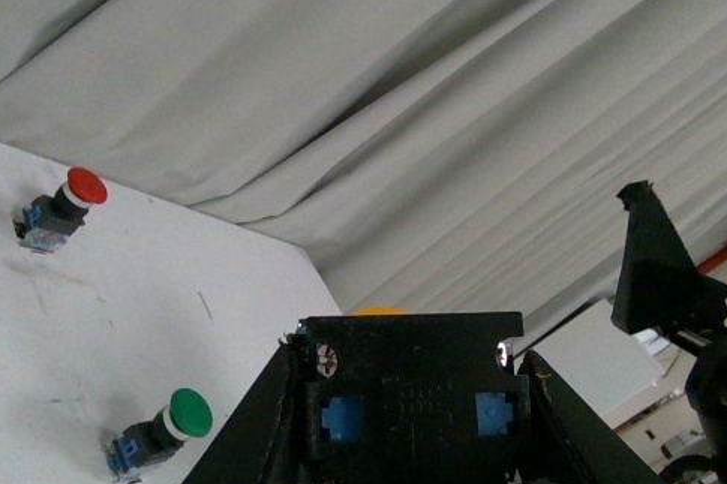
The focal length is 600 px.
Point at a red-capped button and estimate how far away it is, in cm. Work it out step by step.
Position in the image: (84, 183)
Endpoints: (70, 169), (102, 202)
Apparent size = √((102 − 70)² + (202 − 169)²) = 46 px
Physical size ≈ 3.7 cm
Distance = focal length × physical size ÷ apparent size = 600 × 3.7 ÷ 46 = 48.3 cm
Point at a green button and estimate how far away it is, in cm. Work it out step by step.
Position in the image: (191, 414)
Endpoints: (191, 390), (191, 435)
Apparent size = 435 − 390 = 45 px
Physical size ≈ 3.3 cm
Distance = focal length × physical size ÷ apparent size = 600 × 3.3 ÷ 45 = 44.0 cm
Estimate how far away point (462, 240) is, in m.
1.188
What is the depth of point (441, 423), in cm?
8.4
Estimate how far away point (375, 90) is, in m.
0.783
